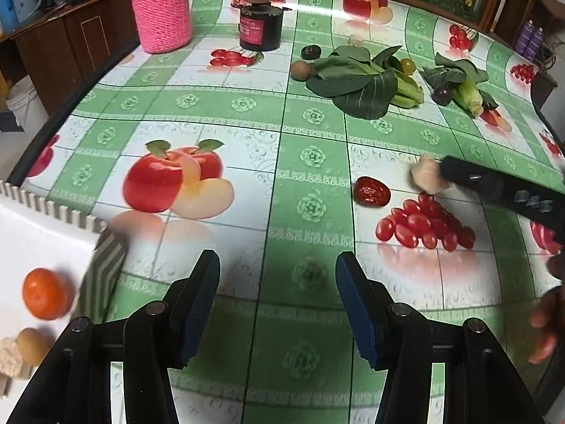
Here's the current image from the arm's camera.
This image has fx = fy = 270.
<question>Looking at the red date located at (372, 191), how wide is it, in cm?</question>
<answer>2.1 centimeters</answer>
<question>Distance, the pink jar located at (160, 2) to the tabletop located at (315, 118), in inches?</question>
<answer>9.7 inches</answer>
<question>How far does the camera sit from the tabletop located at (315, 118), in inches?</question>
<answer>9.6 inches</answer>
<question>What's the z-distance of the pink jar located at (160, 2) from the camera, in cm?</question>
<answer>24.9 centimeters</answer>
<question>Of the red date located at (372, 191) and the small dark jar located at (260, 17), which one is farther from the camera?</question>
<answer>the small dark jar</answer>
